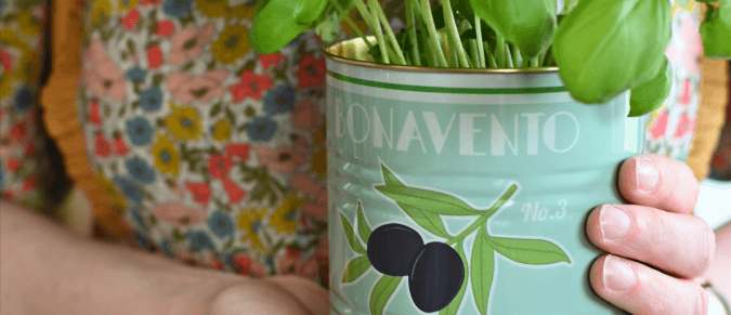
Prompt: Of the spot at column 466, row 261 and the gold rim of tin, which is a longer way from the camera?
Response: The gold rim of tin.

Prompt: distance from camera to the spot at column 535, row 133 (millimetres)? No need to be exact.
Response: 177 mm.

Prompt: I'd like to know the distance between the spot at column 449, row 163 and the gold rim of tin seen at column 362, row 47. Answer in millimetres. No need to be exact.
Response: 69 mm.

